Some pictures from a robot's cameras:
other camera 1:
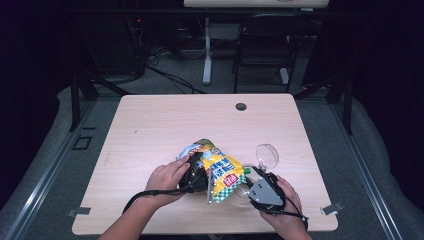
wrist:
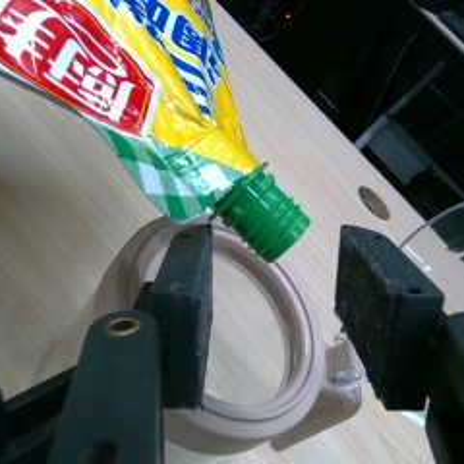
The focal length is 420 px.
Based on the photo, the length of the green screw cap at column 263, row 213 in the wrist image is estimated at 21 mm.
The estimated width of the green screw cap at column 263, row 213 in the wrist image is 15 mm.
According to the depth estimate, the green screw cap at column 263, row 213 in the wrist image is 104 mm from the camera.
